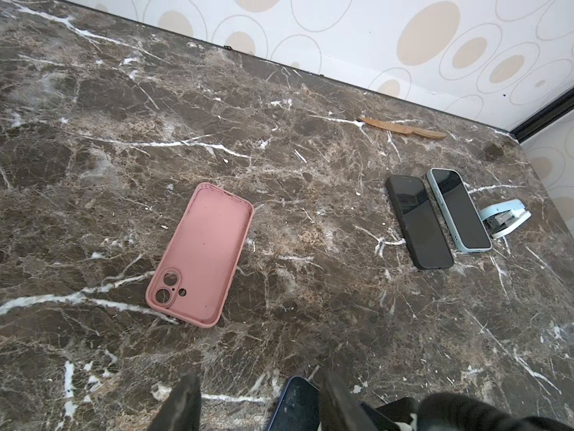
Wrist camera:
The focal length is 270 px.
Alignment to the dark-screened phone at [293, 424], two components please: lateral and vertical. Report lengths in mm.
Right: 35mm / down: 174mm
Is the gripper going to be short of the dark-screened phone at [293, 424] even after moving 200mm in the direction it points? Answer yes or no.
No
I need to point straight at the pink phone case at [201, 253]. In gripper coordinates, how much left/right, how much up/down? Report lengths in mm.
Left: 61mm / down: 58mm
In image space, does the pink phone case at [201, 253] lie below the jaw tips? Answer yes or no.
No
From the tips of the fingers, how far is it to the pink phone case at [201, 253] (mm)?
212mm
